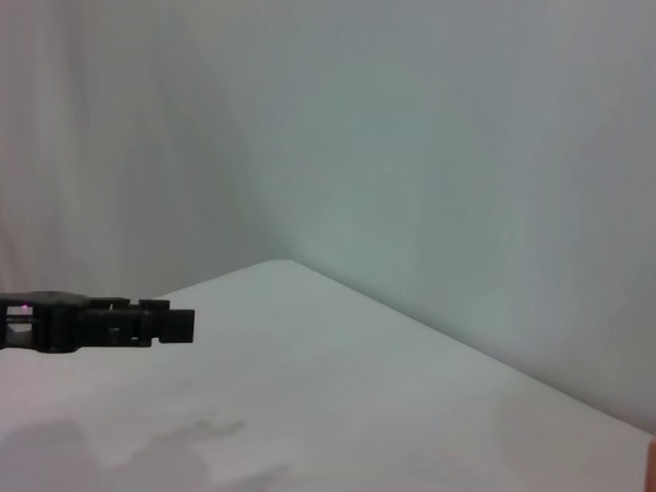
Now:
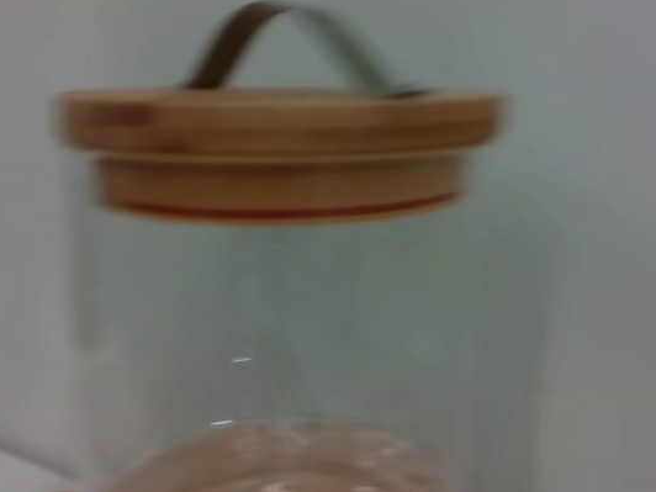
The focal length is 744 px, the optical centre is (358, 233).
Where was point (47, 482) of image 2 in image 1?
[502, 368]
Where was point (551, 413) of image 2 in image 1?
out of view
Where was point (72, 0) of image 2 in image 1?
out of view
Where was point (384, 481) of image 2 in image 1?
out of view
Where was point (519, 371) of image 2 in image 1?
out of view
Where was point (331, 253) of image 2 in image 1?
out of view
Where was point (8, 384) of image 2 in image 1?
[464, 265]
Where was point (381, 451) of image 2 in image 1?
out of view
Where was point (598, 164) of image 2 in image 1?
out of view
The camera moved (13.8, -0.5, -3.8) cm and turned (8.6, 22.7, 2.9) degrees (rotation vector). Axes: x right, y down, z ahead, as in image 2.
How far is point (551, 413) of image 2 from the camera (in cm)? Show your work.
In image 1: out of view, so can't triangulate
Depth ~ 39.3 cm
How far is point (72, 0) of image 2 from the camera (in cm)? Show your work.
In image 1: out of view, so can't triangulate
Depth ~ 50.8 cm
